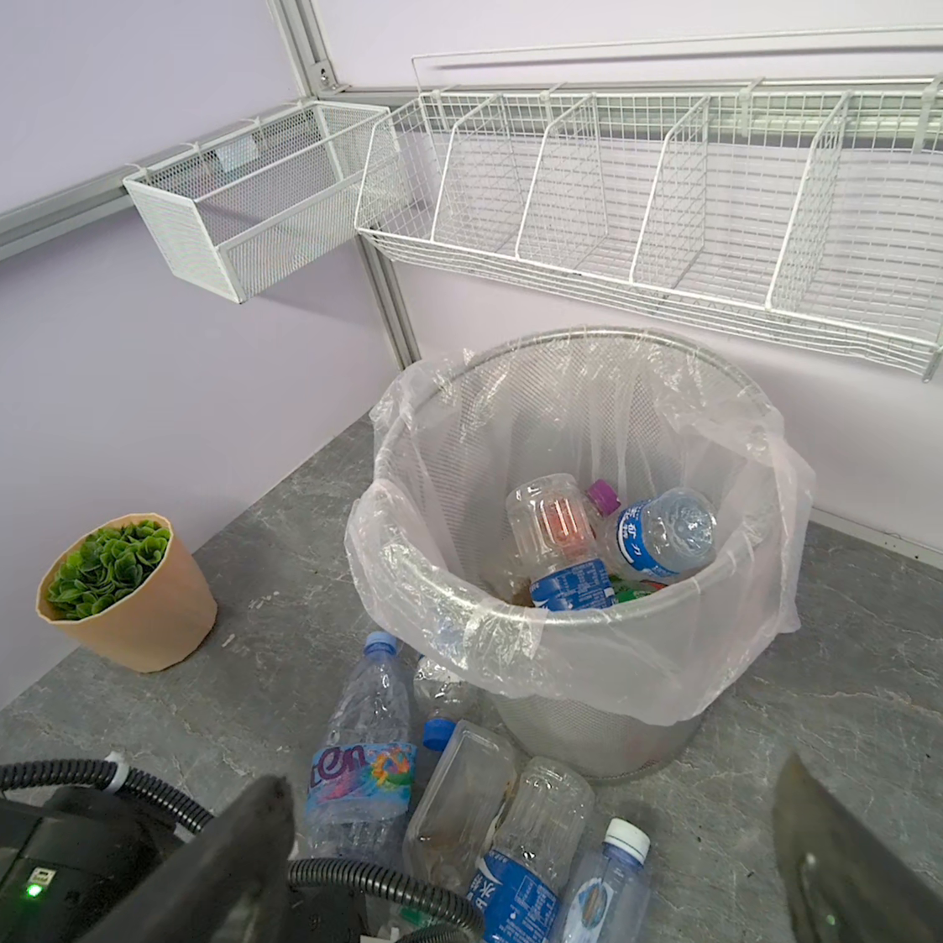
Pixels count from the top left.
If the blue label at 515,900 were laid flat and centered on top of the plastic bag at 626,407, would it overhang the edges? no
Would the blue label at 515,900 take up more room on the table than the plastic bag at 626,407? no
